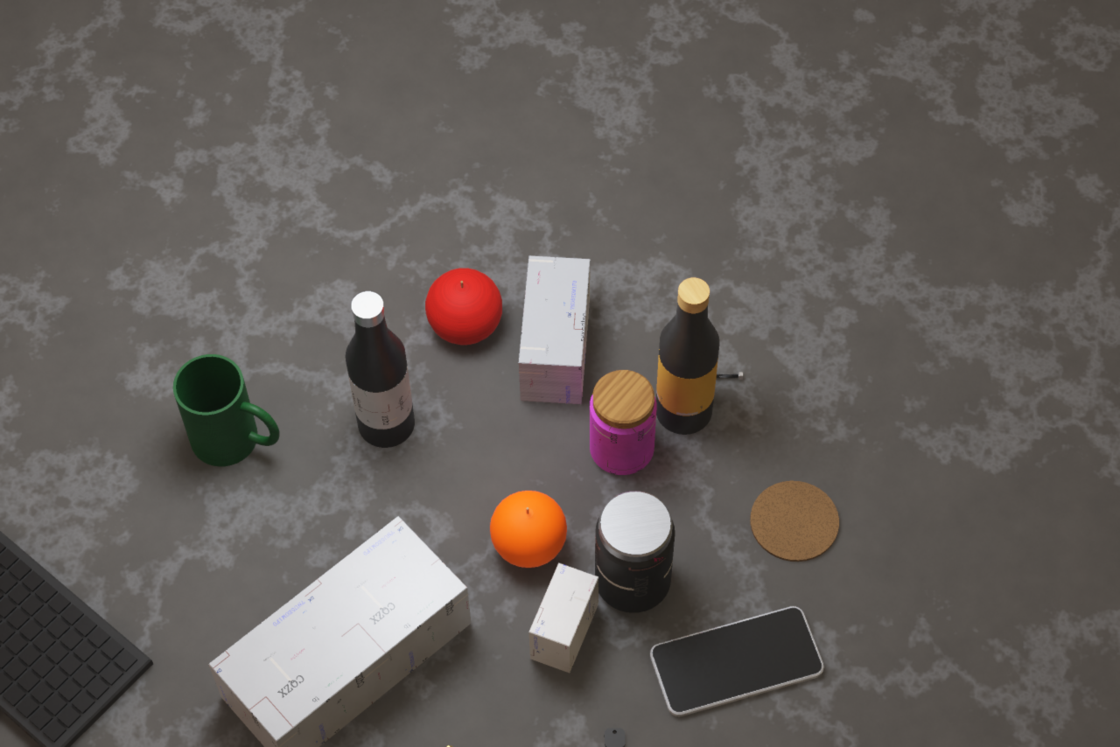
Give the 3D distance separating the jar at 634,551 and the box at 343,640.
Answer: 1 foot
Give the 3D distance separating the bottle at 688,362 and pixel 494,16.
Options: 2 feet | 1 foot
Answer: 2 feet
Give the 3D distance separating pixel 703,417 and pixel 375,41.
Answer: 2 feet
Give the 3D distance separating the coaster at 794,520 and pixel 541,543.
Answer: 1 foot
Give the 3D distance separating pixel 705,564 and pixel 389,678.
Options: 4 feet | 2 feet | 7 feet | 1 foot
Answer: 1 foot
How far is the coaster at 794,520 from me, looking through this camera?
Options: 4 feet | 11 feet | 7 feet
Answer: 7 feet
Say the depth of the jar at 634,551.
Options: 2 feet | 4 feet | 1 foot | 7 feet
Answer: 7 feet
